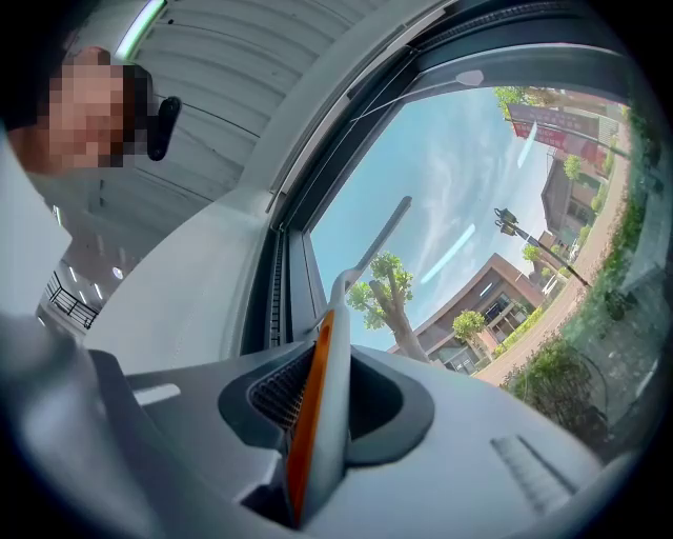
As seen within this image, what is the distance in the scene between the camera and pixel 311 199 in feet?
1.624

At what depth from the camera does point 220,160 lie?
1.060 meters

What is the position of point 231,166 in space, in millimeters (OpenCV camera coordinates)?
(-894, -869, 1123)

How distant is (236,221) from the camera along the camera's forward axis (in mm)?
502

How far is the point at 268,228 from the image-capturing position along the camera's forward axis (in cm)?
54.8

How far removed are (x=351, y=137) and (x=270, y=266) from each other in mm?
440

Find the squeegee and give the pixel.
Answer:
(335,337)

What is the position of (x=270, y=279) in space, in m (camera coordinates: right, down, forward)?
(-0.137, 0.031, 0.332)

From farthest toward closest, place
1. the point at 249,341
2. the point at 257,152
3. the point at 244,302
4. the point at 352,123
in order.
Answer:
the point at 257,152
the point at 352,123
the point at 244,302
the point at 249,341

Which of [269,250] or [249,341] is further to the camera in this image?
[269,250]

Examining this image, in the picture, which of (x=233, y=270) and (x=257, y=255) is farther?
(x=257, y=255)

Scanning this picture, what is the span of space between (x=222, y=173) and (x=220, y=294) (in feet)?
4.728

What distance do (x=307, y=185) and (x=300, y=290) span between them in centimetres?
32.8

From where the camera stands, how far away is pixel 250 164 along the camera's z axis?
103.6cm

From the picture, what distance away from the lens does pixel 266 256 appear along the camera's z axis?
1.386 ft

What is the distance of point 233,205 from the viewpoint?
1.889 feet

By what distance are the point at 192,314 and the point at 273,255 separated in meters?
0.240

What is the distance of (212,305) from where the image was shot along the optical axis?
0.819 feet
